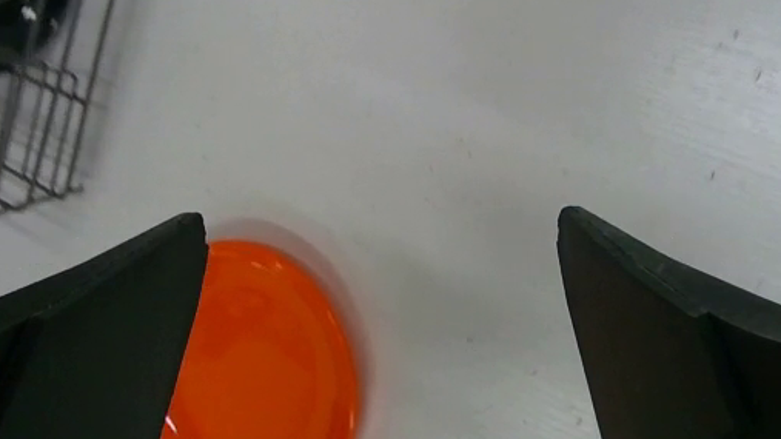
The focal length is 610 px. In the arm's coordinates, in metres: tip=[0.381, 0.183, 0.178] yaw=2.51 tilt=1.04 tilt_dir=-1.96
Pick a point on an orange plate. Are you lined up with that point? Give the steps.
Orange plate: pixel (264, 408)
Spot straight below the gripper: (516, 219)
Gap right in the image ~ -0.141 m
Gap up in the image ~ -0.100 m
Image right, in the arm's axes = (cos(yaw), sin(yaw)) = (cos(2.51), sin(2.51)) = (-0.807, 0.590)
Image up, in the arm's axes = (-sin(yaw), cos(yaw)) = (-0.590, -0.807)
Move = gap right * image right + gap up * image up = -0.141 * (-0.807, 0.590) + (-0.100) * (-0.590, -0.807) = (0.173, -0.002) m
New position = tip + move = (0.381, 0.183) + (0.173, -0.002) = (0.554, 0.181) m
Length of the move = sqrt(0.173**2 + (-0.002)**2) = 0.173 m
Lined up (within 0.02 m)? 0.173 >= 0.02, so no
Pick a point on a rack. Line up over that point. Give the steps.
Rack: pixel (0, 144)
Spot straight below the gripper: (516, 219)
Gap right in the image ~ -0.312 m
Gap up in the image ~ 0.051 m
Image right, in the arm's axes = (cos(yaw), sin(yaw)) = (cos(2.51), sin(2.51)) = (-0.807, 0.590)
Image up, in the arm's axes = (-sin(yaw), cos(yaw)) = (-0.590, -0.807)
Move = gap right * image right + gap up * image up = -0.312 * (-0.807, 0.590) + 0.051 * (-0.590, -0.807) = (0.222, -0.225) m
New position = tip + move = (0.381, 0.183) + (0.222, -0.225) = (0.603, -0.042) m
Length of the move = sqrt(0.222**2 + (-0.225)**2) = 0.316 m
Lined up to begin with (within 0.02 m)? 0.316 >= 0.02, so no
